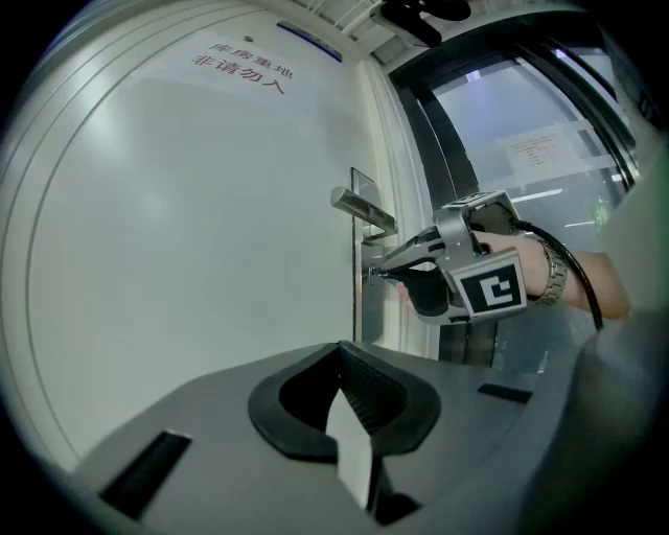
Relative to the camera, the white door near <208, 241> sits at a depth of 0.130 meters.
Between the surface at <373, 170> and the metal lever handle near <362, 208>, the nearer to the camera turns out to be the metal lever handle near <362, 208>.
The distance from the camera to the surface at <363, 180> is 0.287 meters.
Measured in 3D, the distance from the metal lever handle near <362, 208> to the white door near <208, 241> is 0.169 meters.
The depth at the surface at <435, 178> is 0.518 meters.
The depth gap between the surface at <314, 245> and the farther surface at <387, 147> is 0.119 meters.
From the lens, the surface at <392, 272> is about 0.218 meters away.
